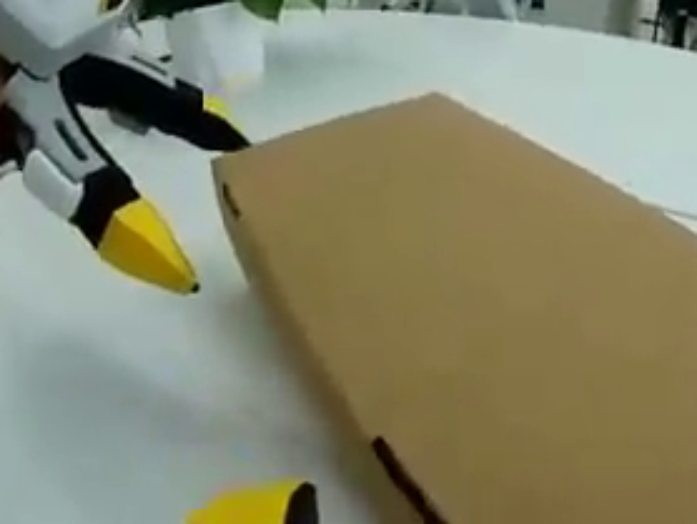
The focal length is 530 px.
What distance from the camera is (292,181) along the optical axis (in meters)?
0.256

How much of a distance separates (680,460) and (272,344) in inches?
9.20

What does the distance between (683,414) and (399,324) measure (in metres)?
0.089

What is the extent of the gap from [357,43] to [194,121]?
619 millimetres

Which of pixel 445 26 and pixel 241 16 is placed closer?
pixel 241 16

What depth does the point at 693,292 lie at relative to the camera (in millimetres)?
151

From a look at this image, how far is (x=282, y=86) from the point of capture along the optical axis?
0.702m

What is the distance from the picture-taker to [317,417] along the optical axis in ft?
0.842

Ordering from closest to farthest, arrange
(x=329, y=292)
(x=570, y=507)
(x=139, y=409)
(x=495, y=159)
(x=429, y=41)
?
1. (x=570, y=507)
2. (x=329, y=292)
3. (x=495, y=159)
4. (x=139, y=409)
5. (x=429, y=41)

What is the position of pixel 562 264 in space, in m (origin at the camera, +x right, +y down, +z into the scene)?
(0.075, 0.001, 0.176)

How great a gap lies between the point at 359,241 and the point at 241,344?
0.441 ft

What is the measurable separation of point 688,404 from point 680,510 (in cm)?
3.4

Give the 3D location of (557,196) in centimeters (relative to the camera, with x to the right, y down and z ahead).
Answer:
(8.9, -2.9, 21.3)

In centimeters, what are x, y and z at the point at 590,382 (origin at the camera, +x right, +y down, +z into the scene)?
(6.5, 3.4, 13.2)

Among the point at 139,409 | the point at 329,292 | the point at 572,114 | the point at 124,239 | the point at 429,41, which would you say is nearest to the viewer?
the point at 329,292

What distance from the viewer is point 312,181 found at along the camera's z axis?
0.253 m

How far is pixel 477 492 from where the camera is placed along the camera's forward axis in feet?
0.369

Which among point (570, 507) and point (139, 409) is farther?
point (139, 409)

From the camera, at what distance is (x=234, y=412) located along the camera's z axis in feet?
0.877

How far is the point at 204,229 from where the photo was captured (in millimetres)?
419

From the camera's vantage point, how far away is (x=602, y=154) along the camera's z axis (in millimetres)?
435

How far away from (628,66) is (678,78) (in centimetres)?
7.9
